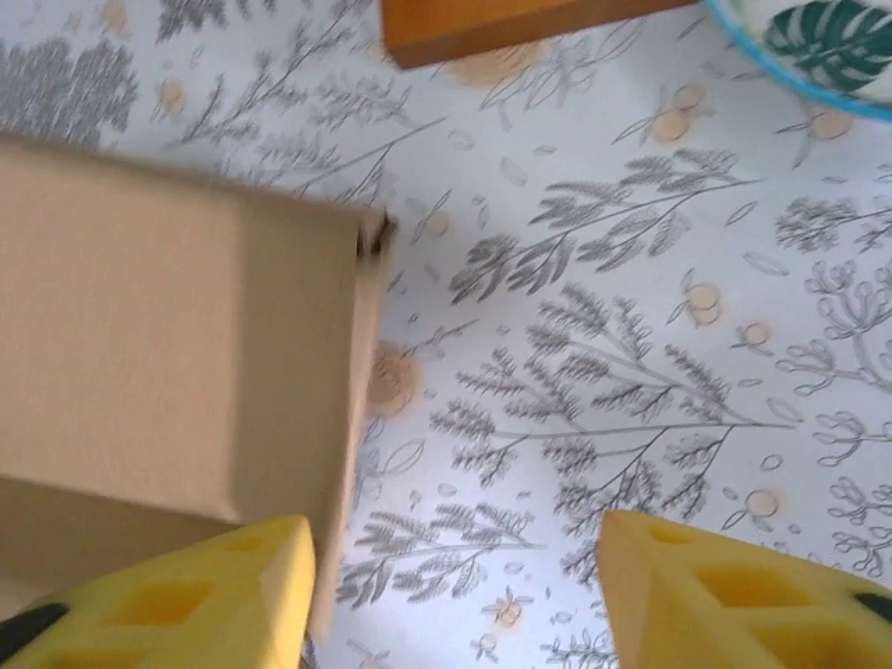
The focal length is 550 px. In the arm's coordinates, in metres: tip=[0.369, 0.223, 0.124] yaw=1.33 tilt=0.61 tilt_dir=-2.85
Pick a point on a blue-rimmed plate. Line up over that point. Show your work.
Blue-rimmed plate: at (816, 42)
Where the gripper would land: (554, 453)
Offset right in the picture ≈ 0.086 m
Offset up in the picture ≈ 0.127 m
Picture right, in the arm's axes = (cos(yaw), sin(yaw)) = (cos(1.33), sin(1.33)) = (0.238, 0.971)
Picture up, in the arm's axes = (-sin(yaw), cos(yaw)) = (-0.971, 0.238)
Move = offset right × picture right + offset up × picture up = 0.086 × (0.238, 0.971) + 0.127 × (-0.971, 0.238) = (-0.103, 0.114) m
Target = tip + move = (0.369, 0.223) + (-0.103, 0.114) = (0.266, 0.337) m
Length of the move = √((-0.103)² + 0.114²) = 0.154 m
Lined up to begin with (within 0.02 m)? 0.154 ≥ 0.02, so no
